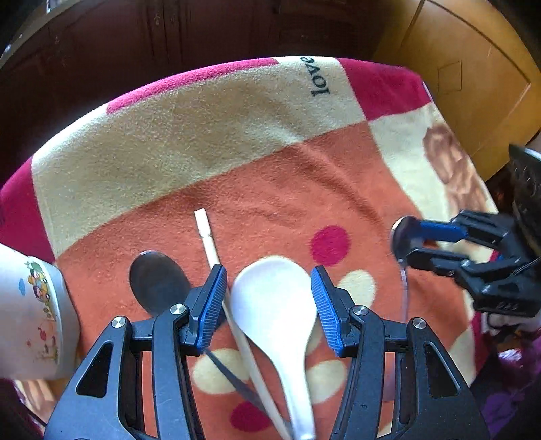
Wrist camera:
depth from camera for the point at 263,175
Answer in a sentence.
Seen from the camera, the point at 263,175 lies at a depth of 16.1 centimetres.

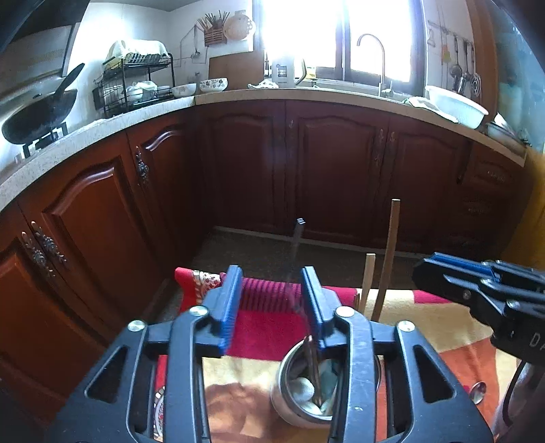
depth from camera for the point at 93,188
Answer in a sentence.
Seen from the camera, the point at 93,188 lies at a depth of 41.4 centimetres.

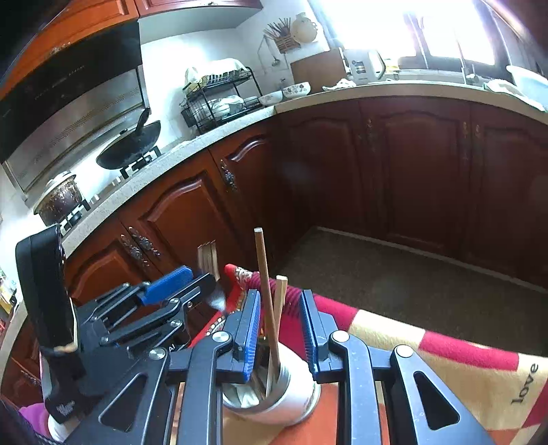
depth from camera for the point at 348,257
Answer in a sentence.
Seen from the camera, the point at 348,257 lies at a depth of 103.1 centimetres.

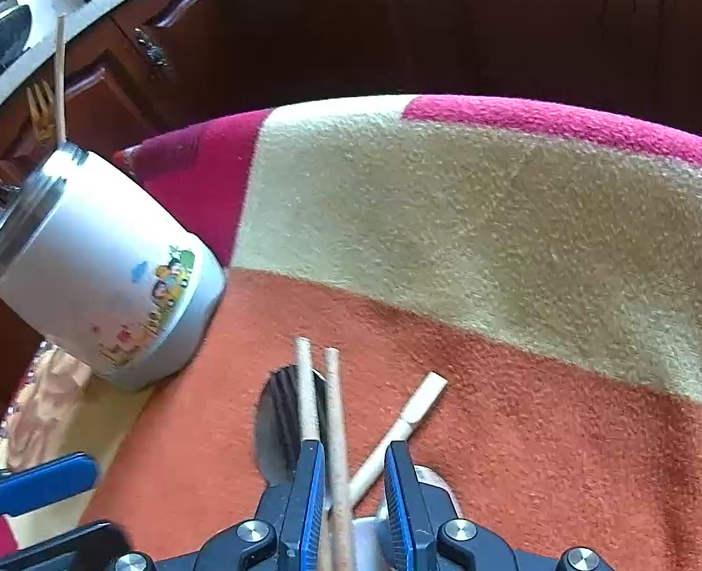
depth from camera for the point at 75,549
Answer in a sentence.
Seen from the camera, the point at 75,549 lies at a depth of 8.0 centimetres.

